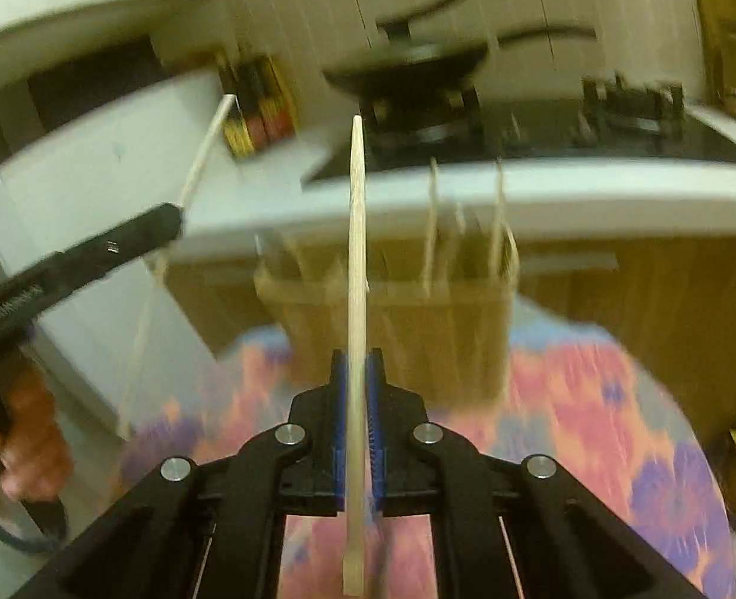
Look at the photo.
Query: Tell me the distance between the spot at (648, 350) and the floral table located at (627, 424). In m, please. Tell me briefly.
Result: ~0.294 m
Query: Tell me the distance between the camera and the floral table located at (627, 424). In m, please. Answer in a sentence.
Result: The floral table located at (627, 424) sits about 0.238 m away.
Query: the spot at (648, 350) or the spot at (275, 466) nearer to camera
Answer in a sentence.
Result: It's the spot at (275, 466).
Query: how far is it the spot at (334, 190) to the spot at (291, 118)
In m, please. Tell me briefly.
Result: Roughly 0.543 m.
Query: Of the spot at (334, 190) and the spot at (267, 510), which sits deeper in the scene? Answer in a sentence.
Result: The spot at (334, 190) is the farther one.
